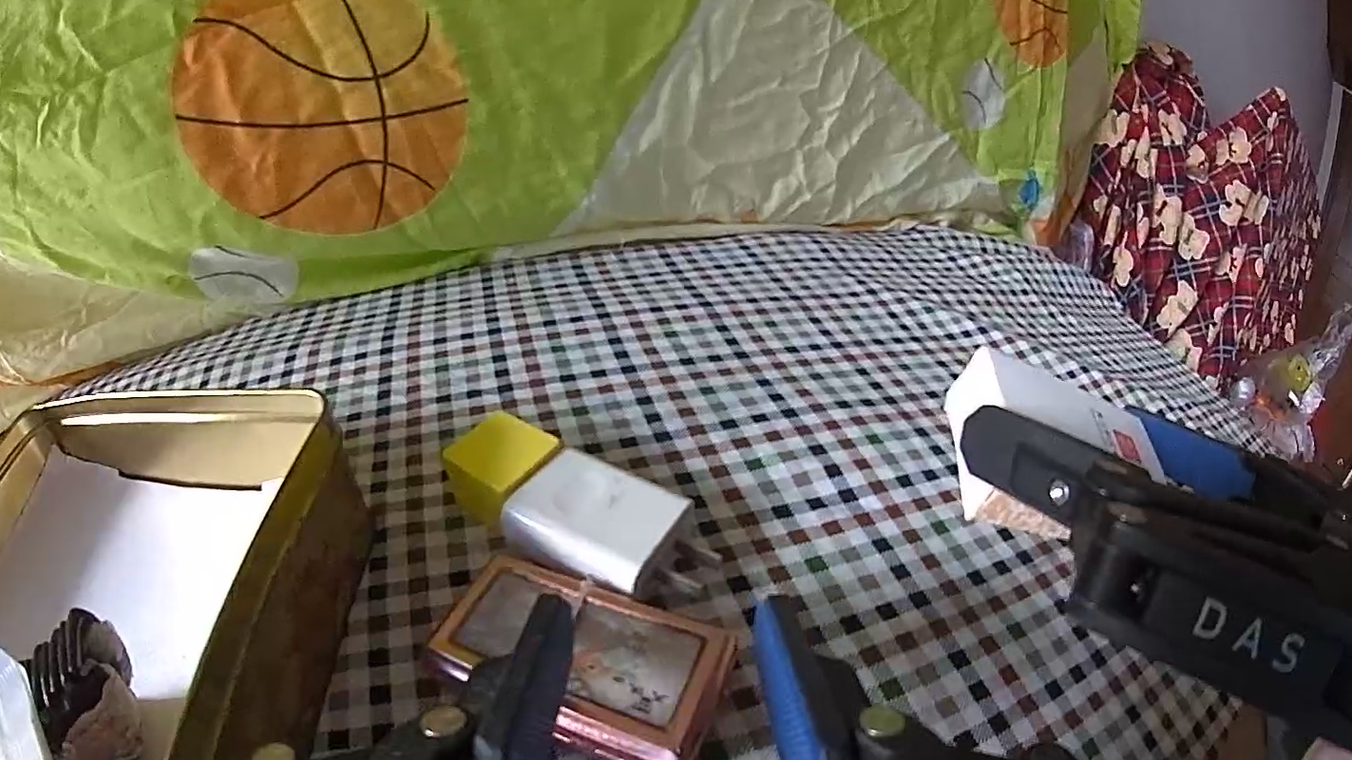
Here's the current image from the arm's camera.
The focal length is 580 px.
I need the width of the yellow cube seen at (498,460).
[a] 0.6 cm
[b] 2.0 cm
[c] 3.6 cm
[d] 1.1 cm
c
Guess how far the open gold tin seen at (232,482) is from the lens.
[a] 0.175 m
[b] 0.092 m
a
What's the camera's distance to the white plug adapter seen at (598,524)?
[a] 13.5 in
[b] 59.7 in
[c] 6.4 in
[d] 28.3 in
c
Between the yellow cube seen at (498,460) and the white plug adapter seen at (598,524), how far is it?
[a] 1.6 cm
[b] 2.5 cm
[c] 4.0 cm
c
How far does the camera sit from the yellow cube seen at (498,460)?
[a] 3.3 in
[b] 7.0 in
b
